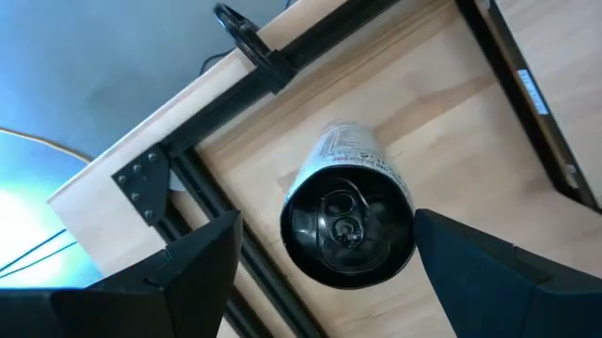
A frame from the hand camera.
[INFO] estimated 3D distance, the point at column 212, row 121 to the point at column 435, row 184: 20.1 cm.
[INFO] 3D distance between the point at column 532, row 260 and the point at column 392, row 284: 24.9 cm.
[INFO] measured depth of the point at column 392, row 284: 29.6 cm.
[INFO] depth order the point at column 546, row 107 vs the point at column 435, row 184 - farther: The point at column 435, row 184.
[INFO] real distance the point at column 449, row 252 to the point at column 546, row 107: 17.8 cm.
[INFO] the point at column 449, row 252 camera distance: 8.5 cm.
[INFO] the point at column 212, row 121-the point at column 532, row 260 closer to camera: The point at column 532, row 260.
